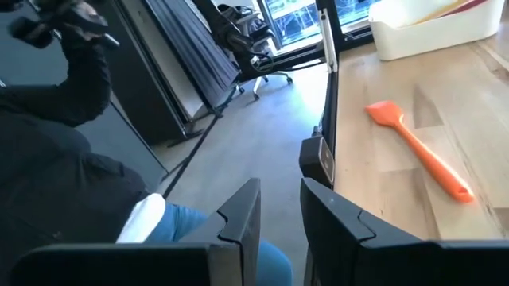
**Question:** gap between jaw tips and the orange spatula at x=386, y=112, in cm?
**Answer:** 31.6

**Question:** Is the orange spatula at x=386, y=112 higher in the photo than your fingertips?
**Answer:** yes

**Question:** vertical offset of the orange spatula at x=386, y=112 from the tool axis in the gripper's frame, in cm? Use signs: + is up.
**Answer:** -3.2

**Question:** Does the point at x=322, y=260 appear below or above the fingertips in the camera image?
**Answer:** below

